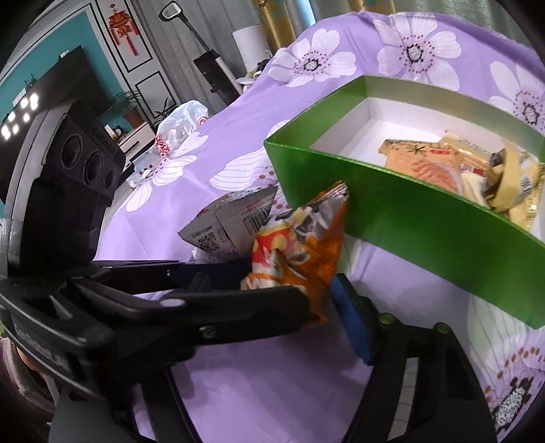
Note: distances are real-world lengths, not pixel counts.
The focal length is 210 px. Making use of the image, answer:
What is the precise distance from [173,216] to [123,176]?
76.93 inches

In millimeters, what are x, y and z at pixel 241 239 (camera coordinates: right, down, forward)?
(-21, 11, 136)

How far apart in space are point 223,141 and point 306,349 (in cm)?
31.6

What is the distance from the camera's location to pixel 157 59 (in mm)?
1464

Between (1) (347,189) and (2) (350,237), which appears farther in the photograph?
(2) (350,237)

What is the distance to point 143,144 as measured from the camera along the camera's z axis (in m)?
1.64

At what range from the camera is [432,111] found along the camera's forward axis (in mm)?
172

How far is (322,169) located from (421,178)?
6.5 centimetres

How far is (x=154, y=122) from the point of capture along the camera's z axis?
1.79m

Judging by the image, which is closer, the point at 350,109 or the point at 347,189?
the point at 347,189

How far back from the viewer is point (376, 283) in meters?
0.12

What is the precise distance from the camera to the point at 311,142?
0.18 m

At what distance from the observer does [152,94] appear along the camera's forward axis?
165.1 cm

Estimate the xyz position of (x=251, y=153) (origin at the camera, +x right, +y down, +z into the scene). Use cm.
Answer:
(-2.9, -9.3, 26.9)

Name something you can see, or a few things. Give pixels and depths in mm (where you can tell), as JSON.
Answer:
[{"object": "green box", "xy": [409, 218], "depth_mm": 97}, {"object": "clear plastic bag", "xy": [181, 126]}]

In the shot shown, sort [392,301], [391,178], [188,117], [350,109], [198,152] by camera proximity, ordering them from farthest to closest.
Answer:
[188,117]
[198,152]
[350,109]
[392,301]
[391,178]

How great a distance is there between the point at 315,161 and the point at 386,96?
0.644 feet

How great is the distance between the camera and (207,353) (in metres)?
0.12
